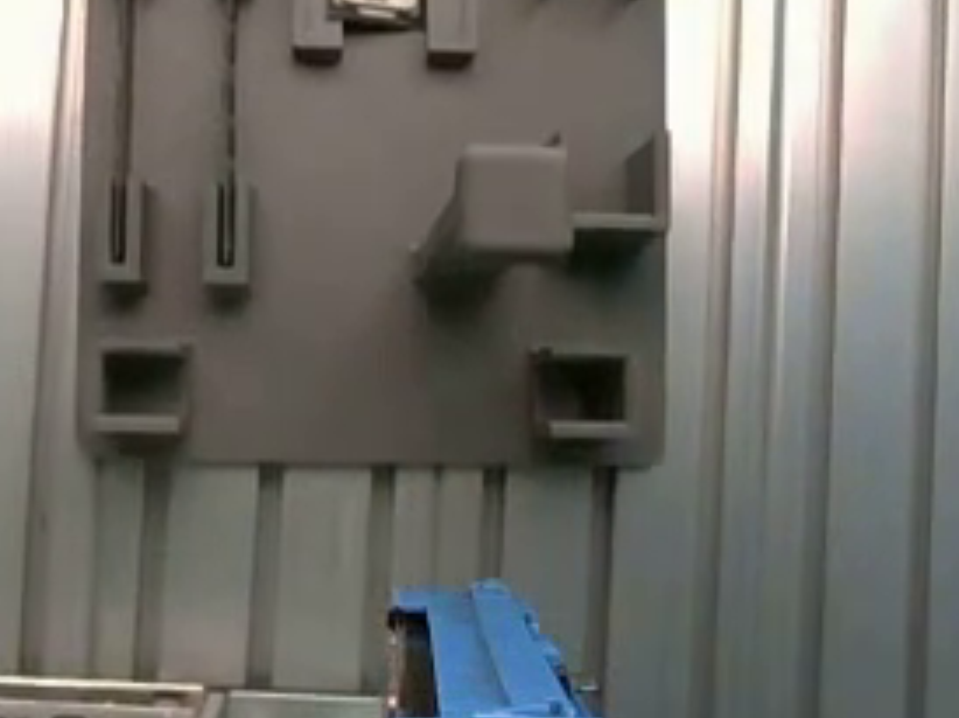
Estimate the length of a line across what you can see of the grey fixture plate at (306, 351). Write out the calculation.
Real size ≈ 20.1 cm
Edge pixels: (85, 155), (666, 167)
Size in the image = sqrt((666 - 85)^2 + (167 - 155)^2) = 581 px
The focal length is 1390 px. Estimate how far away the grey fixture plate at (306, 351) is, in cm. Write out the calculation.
Depth = focal length * real size / size in the image = 1390 * 20.1 / 581 = 48.1 cm
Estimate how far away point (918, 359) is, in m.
0.516
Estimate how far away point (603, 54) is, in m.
0.503
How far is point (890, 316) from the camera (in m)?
0.516
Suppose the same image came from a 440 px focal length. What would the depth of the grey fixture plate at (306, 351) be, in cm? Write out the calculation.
Depth = focal length * real size / size in the image = 440 * 20.1 / 581 = 15.2 cm
